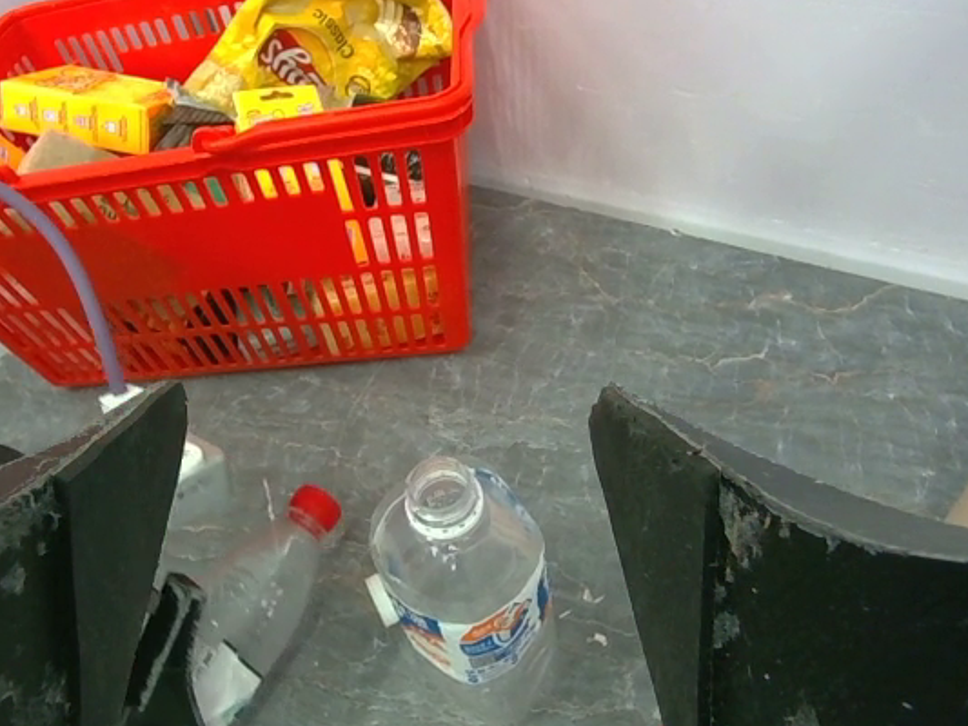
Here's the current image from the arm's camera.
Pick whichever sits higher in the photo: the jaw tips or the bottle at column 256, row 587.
The jaw tips
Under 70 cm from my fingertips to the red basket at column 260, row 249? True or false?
True
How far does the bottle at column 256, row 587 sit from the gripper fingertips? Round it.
Approx. 31 cm
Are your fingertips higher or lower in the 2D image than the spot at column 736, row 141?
Lower
